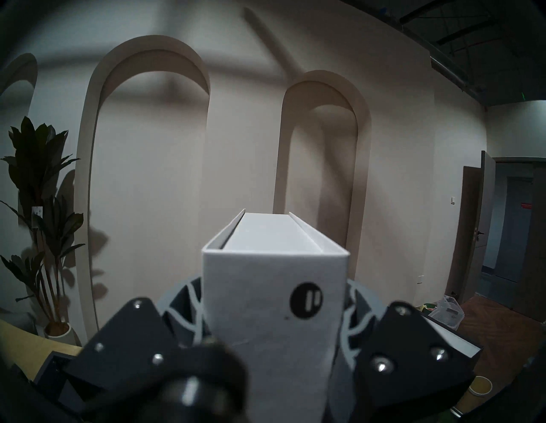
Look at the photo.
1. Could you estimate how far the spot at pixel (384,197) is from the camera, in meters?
1.73 m
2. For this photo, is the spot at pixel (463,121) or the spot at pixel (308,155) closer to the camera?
The spot at pixel (308,155)
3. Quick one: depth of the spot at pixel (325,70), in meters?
1.47 m
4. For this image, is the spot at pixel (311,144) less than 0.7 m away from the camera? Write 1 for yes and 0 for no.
0
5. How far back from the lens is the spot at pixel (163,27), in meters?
1.12 m
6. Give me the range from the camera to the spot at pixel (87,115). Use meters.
1.12 m
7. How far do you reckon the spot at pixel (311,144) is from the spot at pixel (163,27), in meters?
1.37 m
